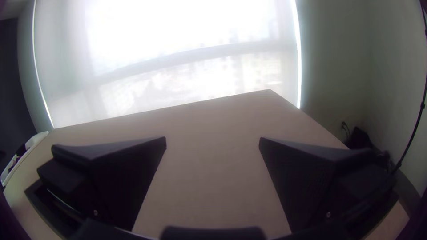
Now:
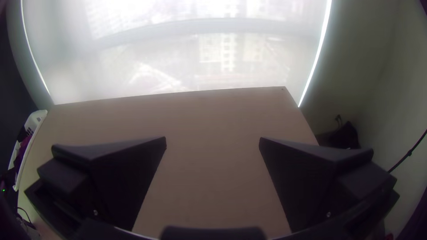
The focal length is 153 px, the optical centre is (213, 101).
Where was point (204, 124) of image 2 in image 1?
[189, 124]
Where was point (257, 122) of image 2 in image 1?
[242, 115]
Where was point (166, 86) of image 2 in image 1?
hidden
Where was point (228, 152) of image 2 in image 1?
[212, 139]
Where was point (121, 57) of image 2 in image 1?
[120, 91]
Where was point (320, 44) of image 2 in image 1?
[298, 50]
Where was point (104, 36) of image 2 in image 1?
[105, 71]
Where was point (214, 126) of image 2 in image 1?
[199, 123]
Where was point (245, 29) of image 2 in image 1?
[225, 51]
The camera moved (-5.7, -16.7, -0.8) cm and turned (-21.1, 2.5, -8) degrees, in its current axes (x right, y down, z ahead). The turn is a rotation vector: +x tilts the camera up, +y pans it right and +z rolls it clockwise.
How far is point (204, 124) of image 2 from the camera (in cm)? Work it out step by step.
Same point in image 1: (189, 124)
Lens distortion: small
With the camera's turn undone = (189, 124) rotated by (21.1, -2.5, 8) degrees = (183, 63)
Disparity in y = 63 − 124 = -61 px
Pixels from centre = 63 − 101 = -38 px
Depth = (focal length × move down − pixels from centre × move ahead) ÷ disparity = (153 × (-16.7) − (-38) × (-0.8)) ÷ (-61) = (-2555.1 − 30.4) ÷ (-61) = -2585.5 ÷ (-61) = 42.4 cm
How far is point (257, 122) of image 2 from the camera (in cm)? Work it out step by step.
Same point in image 1: (242, 115)
Lens distortion: small
With the camera's turn undone = (242, 115) rotated by (21.1, -2.5, 8) degrees = (238, 61)
Disparity in y = 61 − 122 = -61 px
Pixels from centre = 61 − 101 = -40 px
Depth = (focal length × move down − pixels from centre × move ahead) ÷ disparity = (153 × (-16.7) − (-40) × (-0.8)) ÷ (-61) = (-2555.1 − 32) ÷ (-61) = -2587.1 ÷ (-61) = 42.4 cm
